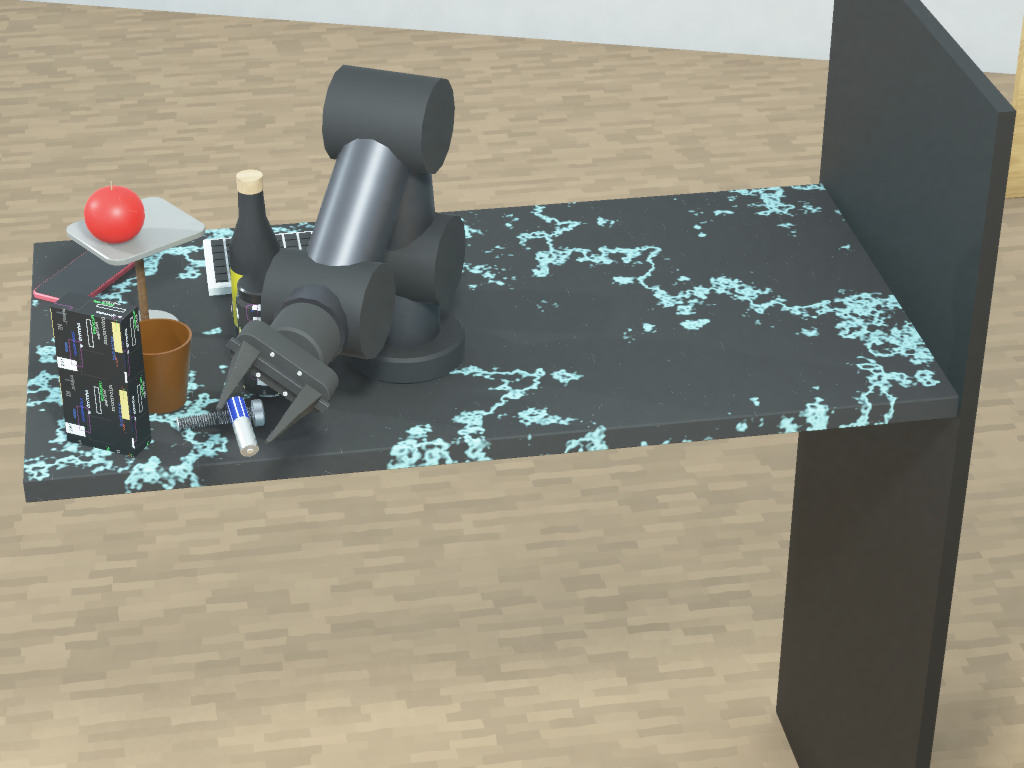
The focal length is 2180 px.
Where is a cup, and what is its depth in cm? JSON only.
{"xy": [166, 363], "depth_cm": 245.5}
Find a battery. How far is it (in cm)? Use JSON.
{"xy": [242, 426], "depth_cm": 215.3}
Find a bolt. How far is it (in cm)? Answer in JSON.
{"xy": [222, 417], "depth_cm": 245.7}
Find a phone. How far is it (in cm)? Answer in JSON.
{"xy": [81, 278], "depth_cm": 275.4}
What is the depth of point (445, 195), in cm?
507.6
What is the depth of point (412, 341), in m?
2.554
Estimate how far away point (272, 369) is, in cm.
225.0
